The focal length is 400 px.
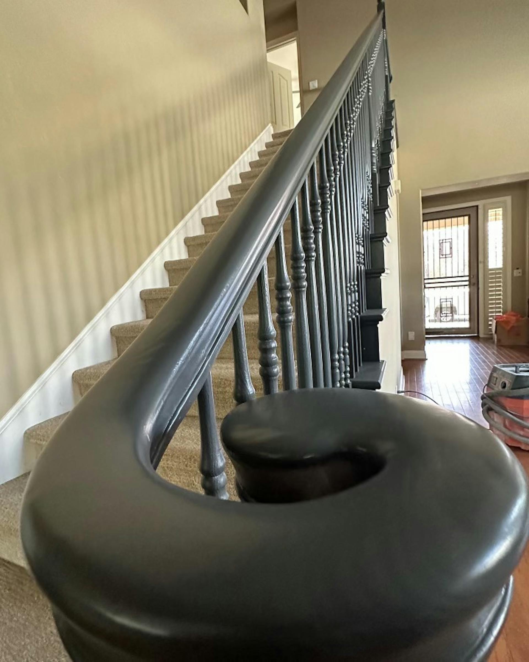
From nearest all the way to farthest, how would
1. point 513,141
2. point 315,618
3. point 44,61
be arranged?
point 315,618 < point 44,61 < point 513,141

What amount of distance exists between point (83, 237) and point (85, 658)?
2113 millimetres

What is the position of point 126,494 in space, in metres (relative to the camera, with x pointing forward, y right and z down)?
(0.30, -0.11, 0.13)

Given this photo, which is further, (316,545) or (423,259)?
(423,259)

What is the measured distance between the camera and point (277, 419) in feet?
1.34

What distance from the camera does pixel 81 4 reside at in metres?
2.11

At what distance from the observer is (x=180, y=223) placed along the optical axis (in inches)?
114

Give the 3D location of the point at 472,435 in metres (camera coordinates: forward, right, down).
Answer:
(0.32, 0.17, 0.08)

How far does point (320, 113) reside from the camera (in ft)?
3.59

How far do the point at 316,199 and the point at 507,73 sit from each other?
5.41 m

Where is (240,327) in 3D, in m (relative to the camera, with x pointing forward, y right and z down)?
(0.69, -0.04, -0.01)

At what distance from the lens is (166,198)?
109 inches

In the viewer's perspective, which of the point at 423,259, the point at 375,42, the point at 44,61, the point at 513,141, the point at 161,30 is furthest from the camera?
the point at 423,259

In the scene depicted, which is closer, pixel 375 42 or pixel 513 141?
pixel 375 42

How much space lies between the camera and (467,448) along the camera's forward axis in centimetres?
30

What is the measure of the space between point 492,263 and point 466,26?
3.47m

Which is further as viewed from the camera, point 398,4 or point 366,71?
point 398,4

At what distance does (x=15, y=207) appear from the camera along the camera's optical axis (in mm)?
1722

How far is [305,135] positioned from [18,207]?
4.58 feet

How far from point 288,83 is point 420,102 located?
6.66 feet

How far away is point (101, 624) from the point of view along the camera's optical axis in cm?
23

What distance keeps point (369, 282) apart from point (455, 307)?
6269 mm

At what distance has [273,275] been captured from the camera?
2031 millimetres
